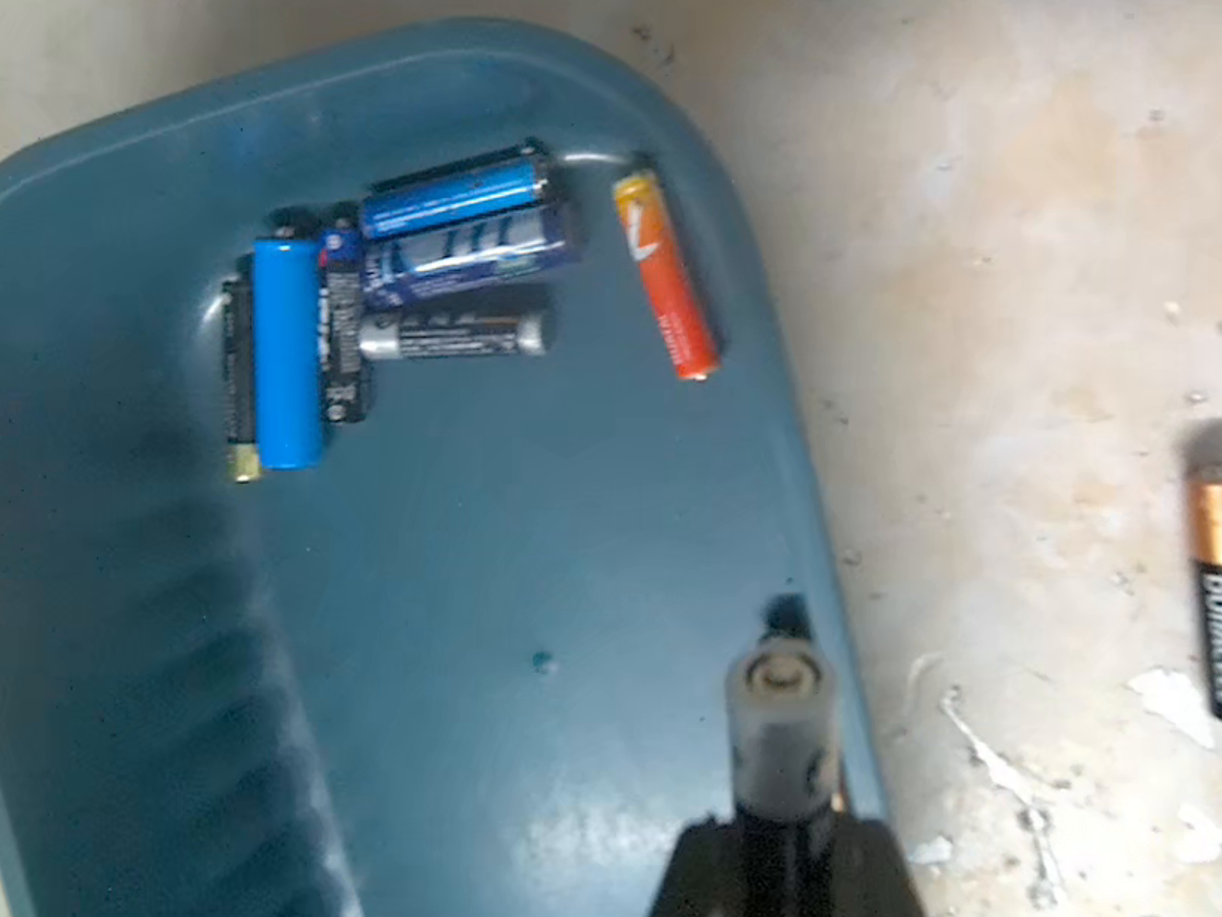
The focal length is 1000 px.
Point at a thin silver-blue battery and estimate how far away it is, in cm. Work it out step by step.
Position in the image: (497, 183)
Opposite edges: (358, 220), (552, 167)
Apparent size = √((552 - 358)² + (220 - 167)²) = 201 px
Real size ≈ 4.4 cm
Distance = focal length × real size / apparent size = 1000 × 4.4 / 201 = 21.9 cm
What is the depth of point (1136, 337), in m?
0.211
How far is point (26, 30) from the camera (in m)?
0.241
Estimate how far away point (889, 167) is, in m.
0.215
